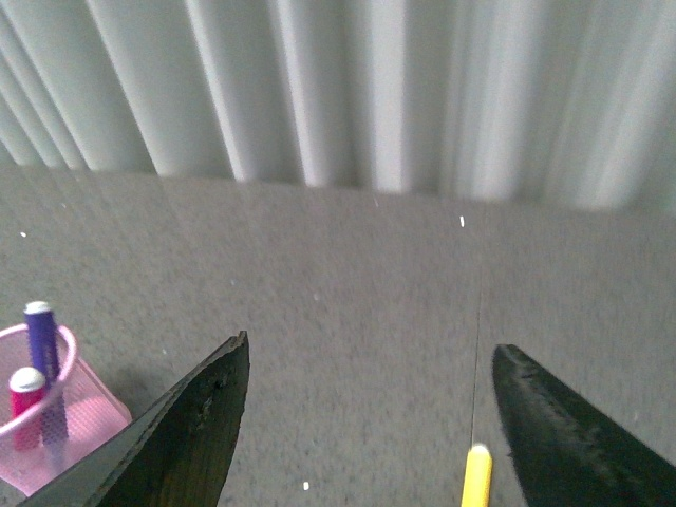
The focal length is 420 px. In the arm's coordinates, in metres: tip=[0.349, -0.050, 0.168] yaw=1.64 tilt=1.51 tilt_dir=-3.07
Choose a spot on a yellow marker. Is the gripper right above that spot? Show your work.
Yellow marker: at (480, 464)
Spot straight below the gripper: below the image
Error right in the image ≈ 0.065 m
Error up in the image ≈ 0.085 m
Image right, in the arm's axes = (cos(yaw), sin(yaw)) = (cos(1.64), sin(1.64)) = (-0.069, 0.998)
Image up, in the arm's axes = (-sin(yaw), cos(yaw)) = (-0.998, -0.069)
Move = error right · image right + error up · image up = 0.065 · (-0.069, 0.998) + 0.085 · (-0.998, -0.069) = (-0.089, 0.059) m
Goal = tip + move = (0.349, -0.050) + (-0.089, 0.059) = (0.260, 0.009) m
Distance to move = √((-0.089)² + 0.059²) = 0.107 m
Lined up (within 0.02 m)? 0.107 ≥ 0.02, so no
